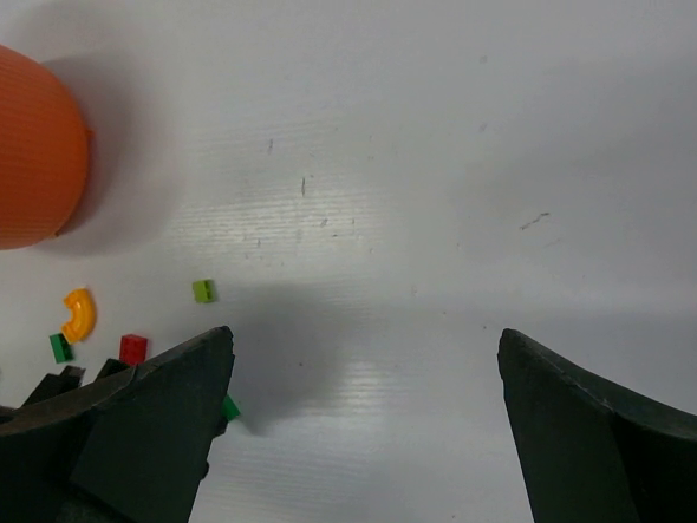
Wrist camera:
If a person has spotted the green lego at pixel 62,351, is looking rightward in the picture the right advice for finding the green brick at pixel 233,413?
Yes
To slide the green lego at pixel 62,351 horizontally in the image until it touches the green brick at pixel 233,413, which way does the green lego at pixel 62,351 move, left or right?
Right
Suppose the robot wants the round orange plastic bowl at pixel 41,156 to leave its view as fast as possible. Should it rotate the camera right or left?
Right
